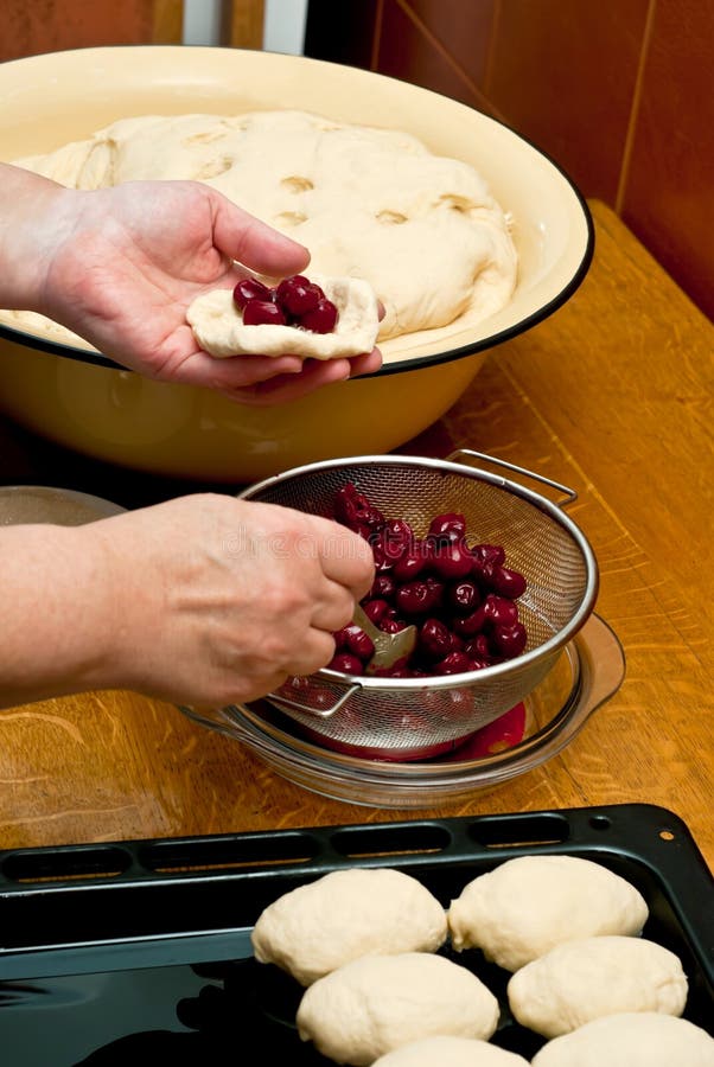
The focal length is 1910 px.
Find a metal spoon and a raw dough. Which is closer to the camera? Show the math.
Metal spoon: at (386, 641), depth ≈ 93.7 cm
Raw dough: at (327, 203), depth ≈ 112.4 cm
Comparison: 93.7 < 112.4
Closer to the camera: metal spoon
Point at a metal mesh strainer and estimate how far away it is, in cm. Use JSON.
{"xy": [486, 521], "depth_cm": 103.6}
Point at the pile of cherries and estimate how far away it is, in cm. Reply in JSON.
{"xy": [431, 594], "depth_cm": 94.6}
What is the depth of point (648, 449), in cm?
119.3
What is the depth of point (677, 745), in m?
0.977
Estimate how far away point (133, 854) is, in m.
0.851
